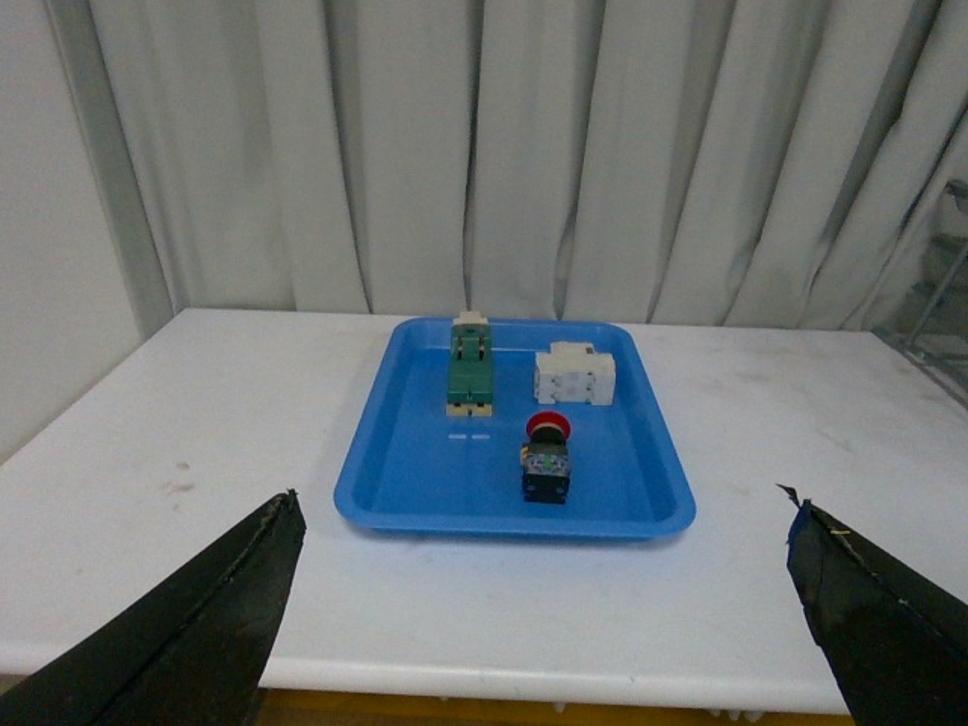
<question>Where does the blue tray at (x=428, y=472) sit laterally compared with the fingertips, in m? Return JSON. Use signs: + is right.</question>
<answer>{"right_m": -0.054}</answer>
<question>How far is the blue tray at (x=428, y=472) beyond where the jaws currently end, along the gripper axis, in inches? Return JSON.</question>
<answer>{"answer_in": 12.4}</answer>
